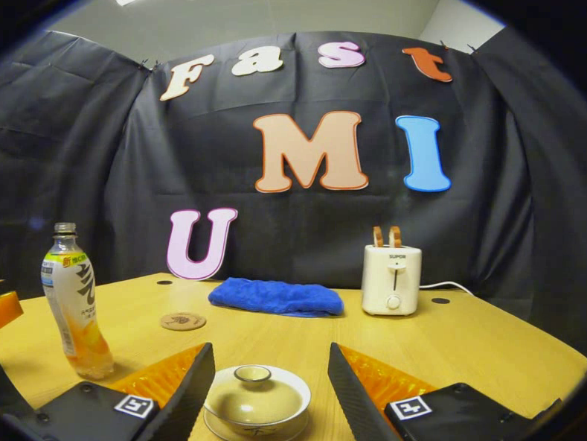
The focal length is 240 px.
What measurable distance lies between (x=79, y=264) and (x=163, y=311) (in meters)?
0.352

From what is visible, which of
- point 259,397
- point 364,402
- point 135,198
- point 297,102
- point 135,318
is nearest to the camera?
point 364,402

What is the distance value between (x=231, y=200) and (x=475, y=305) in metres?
0.949

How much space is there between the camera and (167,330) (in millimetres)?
364

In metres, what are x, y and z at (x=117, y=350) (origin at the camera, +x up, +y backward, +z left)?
(-0.226, -0.244, 0.279)

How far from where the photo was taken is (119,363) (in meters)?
0.212

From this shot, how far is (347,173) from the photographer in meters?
0.809

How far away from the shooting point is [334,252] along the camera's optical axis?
83.8 centimetres

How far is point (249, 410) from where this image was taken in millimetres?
112

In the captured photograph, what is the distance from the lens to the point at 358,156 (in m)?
0.797

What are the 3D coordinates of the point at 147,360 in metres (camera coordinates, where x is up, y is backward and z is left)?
(-0.228, -0.241, 0.213)

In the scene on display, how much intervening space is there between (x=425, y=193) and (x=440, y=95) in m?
0.491

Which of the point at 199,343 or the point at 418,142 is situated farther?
the point at 418,142

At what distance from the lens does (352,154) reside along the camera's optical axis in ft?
2.618

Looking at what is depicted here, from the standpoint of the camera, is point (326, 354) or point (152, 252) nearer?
point (326, 354)

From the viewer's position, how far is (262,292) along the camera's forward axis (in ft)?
1.953

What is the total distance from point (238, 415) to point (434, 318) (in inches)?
21.13

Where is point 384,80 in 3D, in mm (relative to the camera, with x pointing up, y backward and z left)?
(642, -743, -366)

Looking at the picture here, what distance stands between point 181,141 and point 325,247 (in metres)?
0.790

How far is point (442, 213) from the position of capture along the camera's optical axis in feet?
2.418

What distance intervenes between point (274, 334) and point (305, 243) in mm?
481

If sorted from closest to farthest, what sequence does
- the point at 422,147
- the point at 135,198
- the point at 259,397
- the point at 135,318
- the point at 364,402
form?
the point at 364,402
the point at 259,397
the point at 135,318
the point at 422,147
the point at 135,198

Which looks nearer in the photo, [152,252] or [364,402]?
[364,402]
